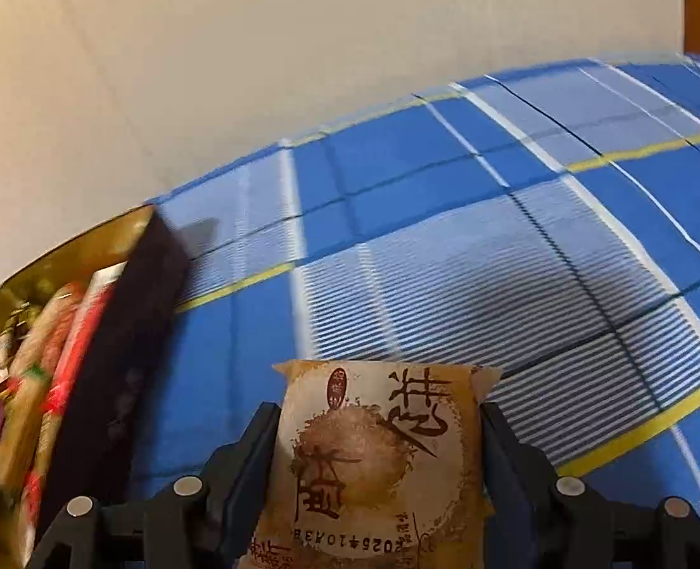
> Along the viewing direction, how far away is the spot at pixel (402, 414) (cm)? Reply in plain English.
From the viewpoint of this photo, the spot at pixel (402, 414) is 9.8 cm away.
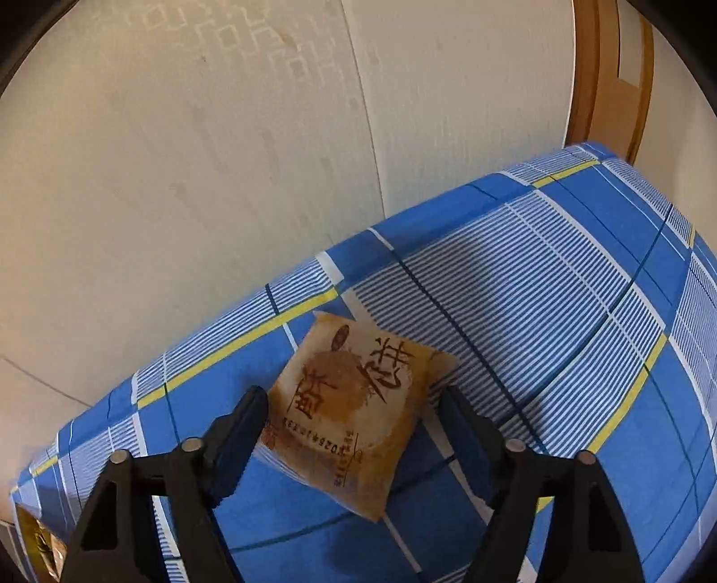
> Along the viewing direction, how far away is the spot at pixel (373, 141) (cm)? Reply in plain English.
From the viewpoint of this photo, the spot at pixel (373, 141) is 17.7 cm away.
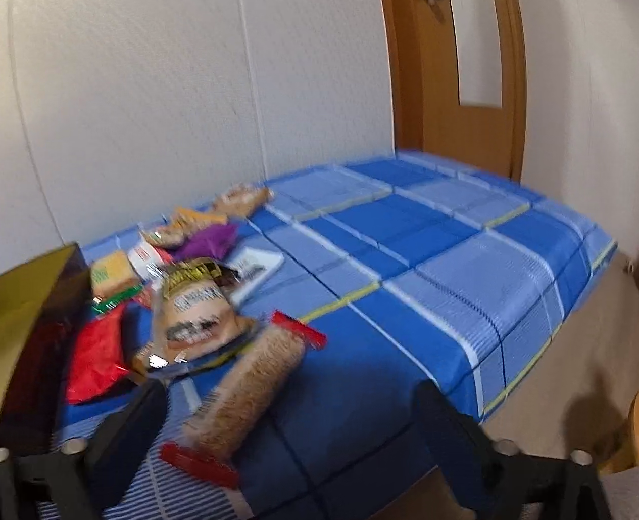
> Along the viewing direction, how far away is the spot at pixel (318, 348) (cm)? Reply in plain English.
From the viewpoint of this photo, the spot at pixel (318, 348) is 20.0 cm away.
